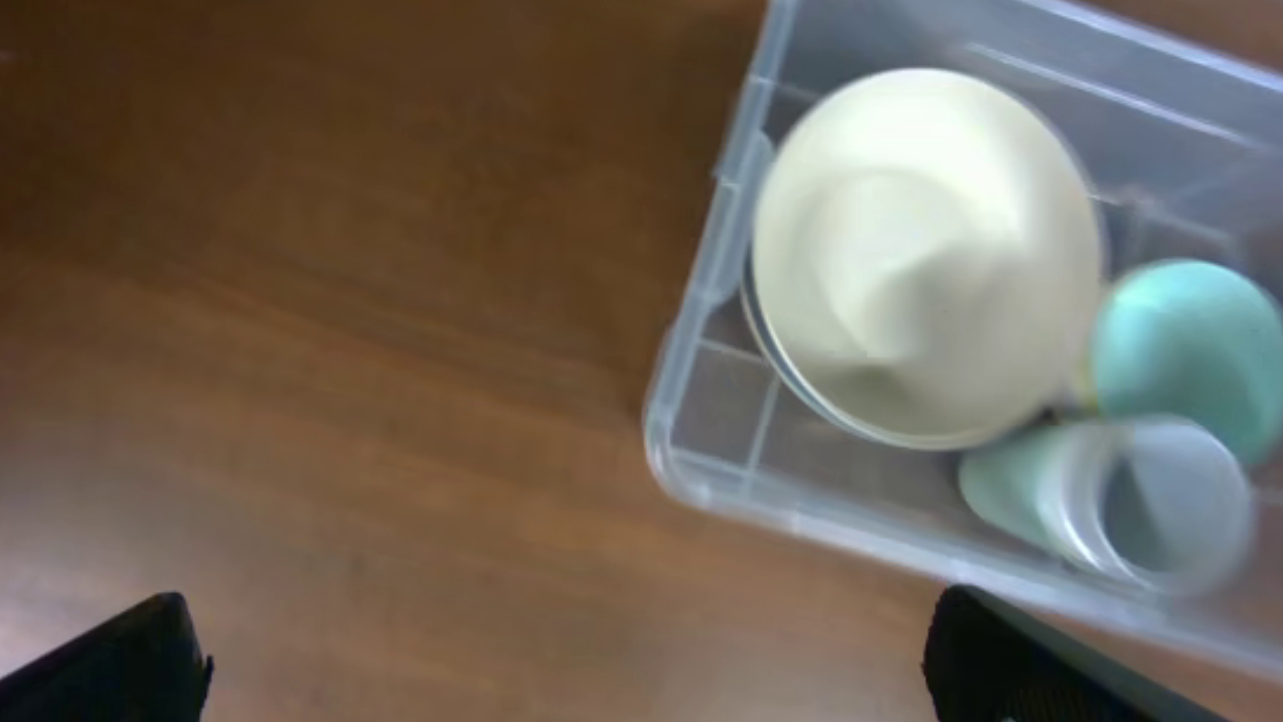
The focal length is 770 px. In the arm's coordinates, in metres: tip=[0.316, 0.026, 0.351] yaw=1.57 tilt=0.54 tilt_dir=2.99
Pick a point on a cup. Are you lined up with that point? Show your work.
Cup: at (1122, 492)
Where the gripper would land: (519, 465)
Offset right in the image ≈ 0.296 m
Offset up in the image ≈ -0.008 m
Image right, in the arm's axes = (cos(yaw), sin(yaw)) = (cos(1.57), sin(1.57)) = (0.001, 1.000)
Image up, in the arm's axes = (-sin(yaw), cos(yaw)) = (-1.000, 0.001)
Move = offset right × image right + offset up × image up = 0.296 × (0.001, 1.000) + (-0.008) × (-1.000, 0.001) = (0.008, 0.296) m
Goal = tip + move = (0.316, 0.026) + (0.008, 0.296) = (0.324, 0.322) m
Length of the move = √(0.008² + 0.296²) = 0.296 m
Lined up (within 0.02 m)? 0.296 ≥ 0.02, so no
